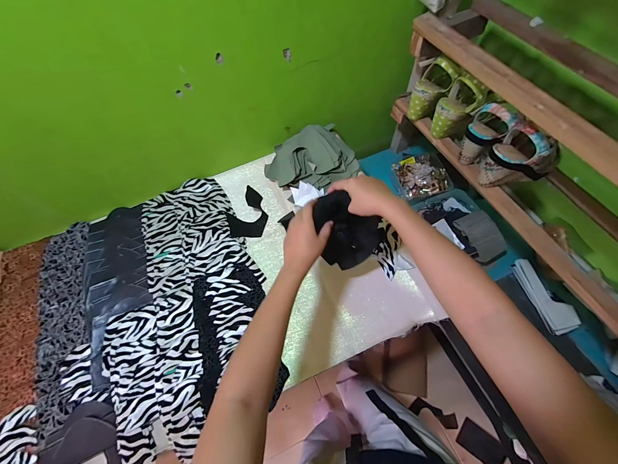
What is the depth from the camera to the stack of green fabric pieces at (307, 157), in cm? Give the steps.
Edge pixels: (264, 169), (361, 169)
Physical span across the line of sight ≈ 27.8 cm
Span in pixels = 361 − 264 = 97 px
Focal length ≈ 260 px
Depth = focal length × physical span / span in pixels = 260 × 27.8 / 97 = 74.5 cm
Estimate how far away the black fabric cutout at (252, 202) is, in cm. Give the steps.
Edge pixels: (247, 185), (247, 237)
Physical span across the line of sight ≈ 14.2 cm
Span in pixels = 237 − 185 = 52 px
Depth = focal length × physical span / span in pixels = 260 × 14.2 / 52 = 71.0 cm
